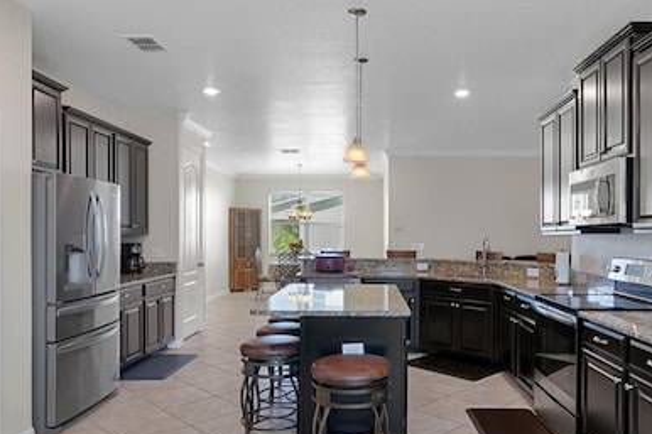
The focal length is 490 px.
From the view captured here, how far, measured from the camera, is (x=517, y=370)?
13.9 ft

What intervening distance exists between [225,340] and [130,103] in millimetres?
3113

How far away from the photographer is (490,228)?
8.38 meters

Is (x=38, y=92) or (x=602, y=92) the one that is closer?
(x=602, y=92)

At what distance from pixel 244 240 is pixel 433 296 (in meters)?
7.45

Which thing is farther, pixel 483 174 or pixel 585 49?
pixel 483 174

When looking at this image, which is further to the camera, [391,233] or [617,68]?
[391,233]

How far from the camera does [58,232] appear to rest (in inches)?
141

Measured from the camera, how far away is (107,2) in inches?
134

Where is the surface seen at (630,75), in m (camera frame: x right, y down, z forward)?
(1.89, -0.87, 2.96)

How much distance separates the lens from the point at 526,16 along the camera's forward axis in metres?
3.31

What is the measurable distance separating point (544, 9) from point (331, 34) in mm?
1474

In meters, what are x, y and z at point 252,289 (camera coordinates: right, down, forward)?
(-1.74, 1.81, 12.16)

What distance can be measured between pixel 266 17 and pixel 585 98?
236cm

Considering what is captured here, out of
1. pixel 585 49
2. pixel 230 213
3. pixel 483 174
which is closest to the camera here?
pixel 585 49

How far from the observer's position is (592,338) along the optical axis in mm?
2710

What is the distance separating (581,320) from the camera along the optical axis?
284 cm

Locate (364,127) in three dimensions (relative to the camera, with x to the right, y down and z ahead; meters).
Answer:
(0.55, -1.20, 6.81)

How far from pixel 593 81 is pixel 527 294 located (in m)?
1.67

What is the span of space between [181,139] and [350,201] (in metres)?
6.55

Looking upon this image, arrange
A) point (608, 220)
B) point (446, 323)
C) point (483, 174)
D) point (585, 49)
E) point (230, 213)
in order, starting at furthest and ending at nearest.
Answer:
1. point (230, 213)
2. point (483, 174)
3. point (446, 323)
4. point (585, 49)
5. point (608, 220)

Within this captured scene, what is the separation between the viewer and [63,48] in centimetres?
429

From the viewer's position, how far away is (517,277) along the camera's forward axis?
5.10 meters
